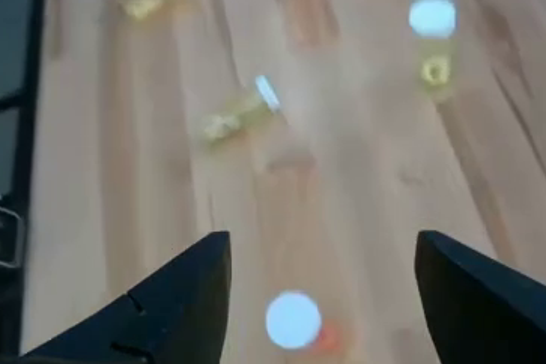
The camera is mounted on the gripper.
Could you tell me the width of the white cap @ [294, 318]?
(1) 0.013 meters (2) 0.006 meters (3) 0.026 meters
3
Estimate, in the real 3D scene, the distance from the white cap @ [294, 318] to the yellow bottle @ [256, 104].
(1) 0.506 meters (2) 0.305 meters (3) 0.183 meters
3
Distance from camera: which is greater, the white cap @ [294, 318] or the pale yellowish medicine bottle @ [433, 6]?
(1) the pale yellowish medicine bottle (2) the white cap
1
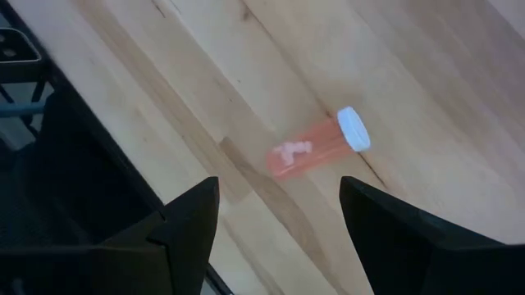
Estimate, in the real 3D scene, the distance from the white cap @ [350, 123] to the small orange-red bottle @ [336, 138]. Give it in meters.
0.019 meters
